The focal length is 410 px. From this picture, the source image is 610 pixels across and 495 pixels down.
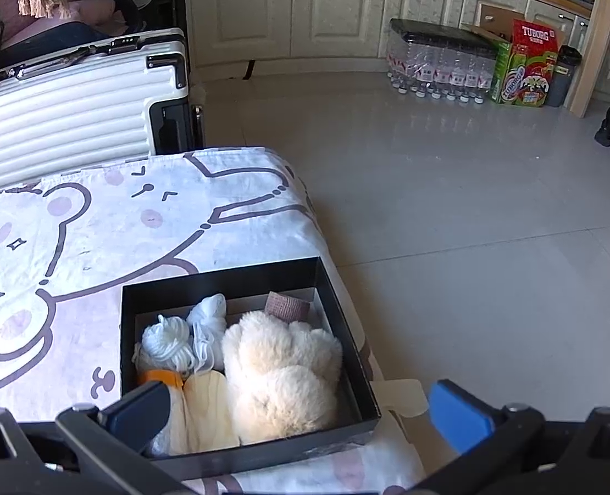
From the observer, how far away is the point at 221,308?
353 millimetres

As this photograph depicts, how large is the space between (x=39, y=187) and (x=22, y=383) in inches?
13.95

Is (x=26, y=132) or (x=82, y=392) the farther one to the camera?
(x=26, y=132)

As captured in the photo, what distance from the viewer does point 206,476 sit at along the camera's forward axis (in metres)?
0.261

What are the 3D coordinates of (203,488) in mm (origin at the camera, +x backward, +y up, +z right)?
(-260, -178, -76)

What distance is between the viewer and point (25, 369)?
1.068 feet

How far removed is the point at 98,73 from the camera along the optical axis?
1.683 ft

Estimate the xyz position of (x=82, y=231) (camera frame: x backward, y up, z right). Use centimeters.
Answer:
(-47.8, 2.5, -29.0)

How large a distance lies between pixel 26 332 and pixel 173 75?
1.336 ft

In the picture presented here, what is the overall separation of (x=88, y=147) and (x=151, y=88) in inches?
5.48

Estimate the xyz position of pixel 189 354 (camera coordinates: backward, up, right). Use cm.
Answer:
(-31.1, -8.5, -9.3)

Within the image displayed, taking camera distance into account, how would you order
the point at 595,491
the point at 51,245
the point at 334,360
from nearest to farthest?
the point at 595,491 < the point at 334,360 < the point at 51,245

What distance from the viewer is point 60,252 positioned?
17.63 inches

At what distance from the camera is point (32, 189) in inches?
21.25

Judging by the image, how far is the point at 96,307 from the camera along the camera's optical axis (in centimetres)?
38.9

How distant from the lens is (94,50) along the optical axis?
21.53 inches

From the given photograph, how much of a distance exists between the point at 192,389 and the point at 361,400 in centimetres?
13.2

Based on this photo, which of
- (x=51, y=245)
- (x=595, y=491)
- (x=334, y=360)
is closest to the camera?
(x=595, y=491)

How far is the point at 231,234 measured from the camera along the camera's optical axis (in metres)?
0.481

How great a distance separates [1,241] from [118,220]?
0.592 feet

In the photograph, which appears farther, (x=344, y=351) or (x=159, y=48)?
(x=159, y=48)

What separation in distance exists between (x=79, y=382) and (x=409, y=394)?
1.026 feet

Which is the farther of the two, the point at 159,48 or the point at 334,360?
the point at 159,48
